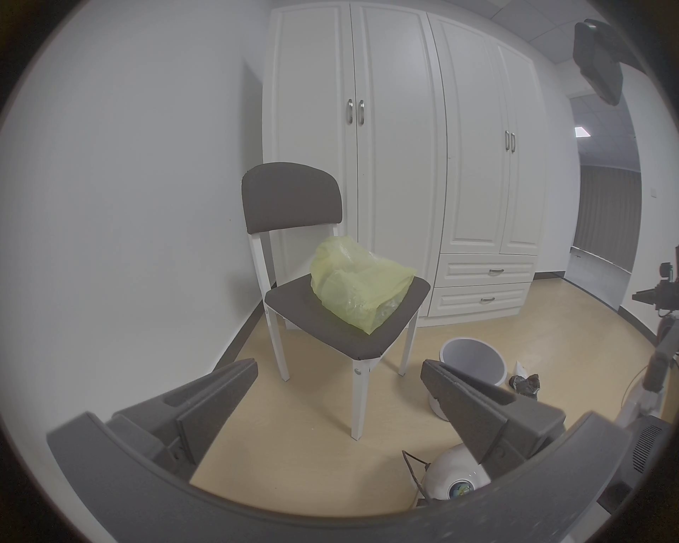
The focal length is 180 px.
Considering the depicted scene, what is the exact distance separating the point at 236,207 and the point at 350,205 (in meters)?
0.597

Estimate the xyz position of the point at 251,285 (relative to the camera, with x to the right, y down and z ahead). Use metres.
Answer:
(-0.516, 0.076, 1.008)

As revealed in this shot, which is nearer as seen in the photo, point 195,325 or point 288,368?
point 195,325

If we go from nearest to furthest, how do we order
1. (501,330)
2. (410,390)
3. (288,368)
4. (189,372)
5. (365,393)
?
1. (365,393)
2. (189,372)
3. (410,390)
4. (288,368)
5. (501,330)

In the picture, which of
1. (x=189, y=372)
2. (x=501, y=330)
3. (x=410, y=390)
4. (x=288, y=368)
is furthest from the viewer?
(x=501, y=330)

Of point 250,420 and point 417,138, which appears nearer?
point 250,420

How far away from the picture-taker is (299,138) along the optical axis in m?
0.637

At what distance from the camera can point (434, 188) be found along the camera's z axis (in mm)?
704

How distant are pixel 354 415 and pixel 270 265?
0.923 meters

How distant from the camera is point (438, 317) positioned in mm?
962

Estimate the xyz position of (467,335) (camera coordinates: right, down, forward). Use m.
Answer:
(0.723, 0.356, 0.878)

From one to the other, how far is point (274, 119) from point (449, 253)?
3.273 feet

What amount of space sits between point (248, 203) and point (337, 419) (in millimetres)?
735

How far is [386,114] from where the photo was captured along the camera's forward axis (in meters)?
0.592

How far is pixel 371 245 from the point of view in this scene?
0.807m

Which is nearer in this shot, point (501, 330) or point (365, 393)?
point (365, 393)

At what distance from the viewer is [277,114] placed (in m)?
0.592

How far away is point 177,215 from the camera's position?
0.477 metres

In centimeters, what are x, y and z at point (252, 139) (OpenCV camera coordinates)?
(-54.7, -83.7, 92.5)

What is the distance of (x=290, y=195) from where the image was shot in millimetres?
517

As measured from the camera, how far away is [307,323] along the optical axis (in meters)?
0.375

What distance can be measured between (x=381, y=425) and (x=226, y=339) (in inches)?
28.94

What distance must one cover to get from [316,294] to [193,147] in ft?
2.425
